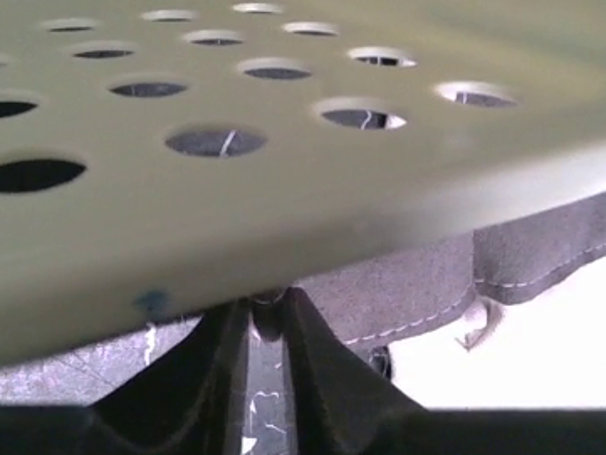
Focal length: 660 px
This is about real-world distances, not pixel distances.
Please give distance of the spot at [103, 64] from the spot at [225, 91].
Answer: 0.7 inches.
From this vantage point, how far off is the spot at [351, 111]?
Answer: 2.5 inches.
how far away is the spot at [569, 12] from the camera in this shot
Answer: 2.9 inches.
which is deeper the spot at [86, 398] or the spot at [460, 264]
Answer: The spot at [460, 264].
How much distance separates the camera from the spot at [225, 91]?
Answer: 2.5 inches.
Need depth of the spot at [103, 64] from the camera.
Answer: 2.8 inches.
